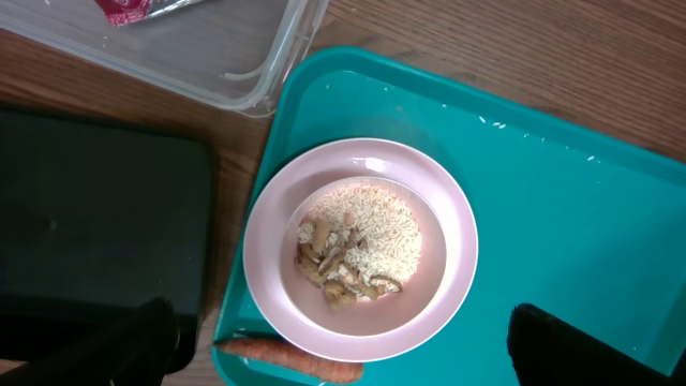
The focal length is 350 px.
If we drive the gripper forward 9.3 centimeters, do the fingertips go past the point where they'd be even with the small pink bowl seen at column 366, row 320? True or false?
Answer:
false
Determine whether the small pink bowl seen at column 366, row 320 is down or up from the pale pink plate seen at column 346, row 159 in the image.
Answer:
down
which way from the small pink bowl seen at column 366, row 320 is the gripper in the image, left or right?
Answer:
left
